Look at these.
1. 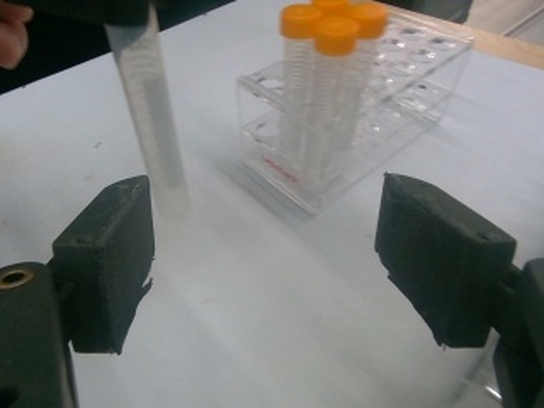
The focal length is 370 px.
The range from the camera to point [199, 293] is 0.22 metres.
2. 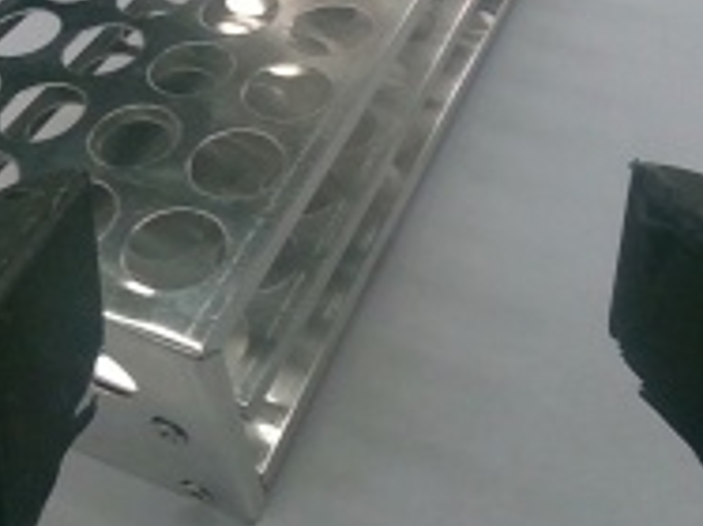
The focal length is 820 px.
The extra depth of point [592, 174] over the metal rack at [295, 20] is 0.07 metres.
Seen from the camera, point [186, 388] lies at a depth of 0.14 metres.
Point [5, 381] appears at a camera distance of 0.07 metres.
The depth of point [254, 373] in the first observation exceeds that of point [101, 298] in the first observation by 0.12 metres.
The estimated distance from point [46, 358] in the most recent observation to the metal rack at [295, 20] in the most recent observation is 0.12 metres.
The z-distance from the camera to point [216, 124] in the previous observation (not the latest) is 0.33 metres.
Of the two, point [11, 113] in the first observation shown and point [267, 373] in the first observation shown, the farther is point [11, 113] in the first observation shown.
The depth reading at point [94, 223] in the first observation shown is 0.07 metres.
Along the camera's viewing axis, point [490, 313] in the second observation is 0.22 metres out.
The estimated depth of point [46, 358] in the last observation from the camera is 0.08 metres.
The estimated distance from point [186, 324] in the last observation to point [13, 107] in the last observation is 0.07 metres.
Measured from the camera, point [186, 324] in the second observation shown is 0.14 metres away.
